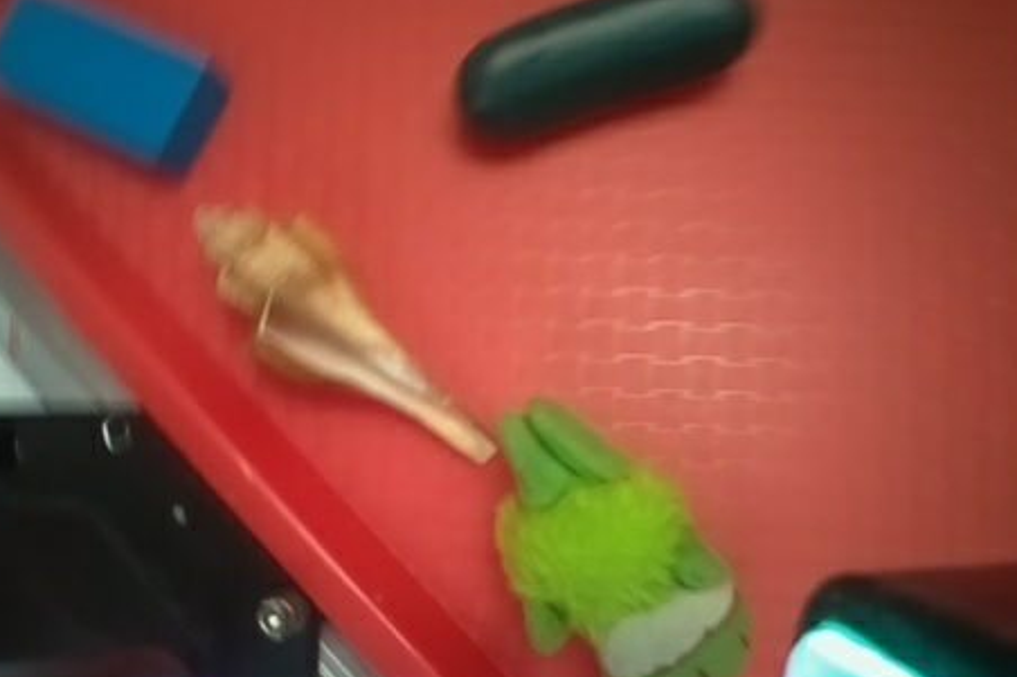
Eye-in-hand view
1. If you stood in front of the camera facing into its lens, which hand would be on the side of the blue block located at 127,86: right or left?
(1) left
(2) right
2
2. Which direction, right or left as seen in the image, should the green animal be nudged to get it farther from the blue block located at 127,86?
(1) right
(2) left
1
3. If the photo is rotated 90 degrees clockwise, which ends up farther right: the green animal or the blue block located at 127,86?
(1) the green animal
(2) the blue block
2
